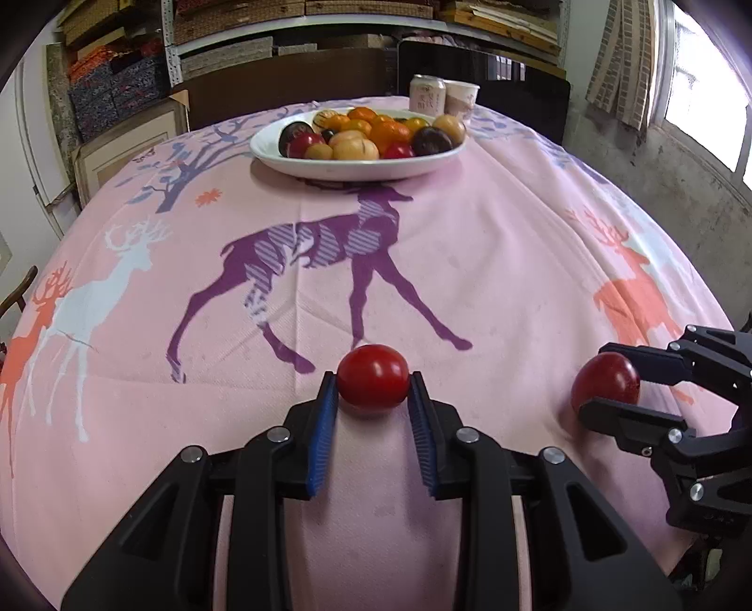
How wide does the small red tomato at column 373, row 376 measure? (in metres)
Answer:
Roughly 0.029 metres.
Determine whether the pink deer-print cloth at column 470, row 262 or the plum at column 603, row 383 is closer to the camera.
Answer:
The plum.
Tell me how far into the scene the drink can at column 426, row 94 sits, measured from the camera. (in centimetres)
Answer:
Roughly 39.2 centimetres.
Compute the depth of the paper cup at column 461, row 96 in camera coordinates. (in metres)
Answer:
Roughly 0.401 metres.
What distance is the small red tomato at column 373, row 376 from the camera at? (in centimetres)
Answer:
Roughly 10.7 centimetres.
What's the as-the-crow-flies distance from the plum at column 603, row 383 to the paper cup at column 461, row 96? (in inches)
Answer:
Roughly 20.6 inches.
